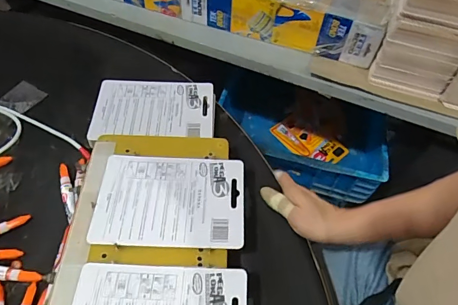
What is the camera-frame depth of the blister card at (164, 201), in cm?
43.8
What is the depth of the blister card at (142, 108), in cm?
55.9
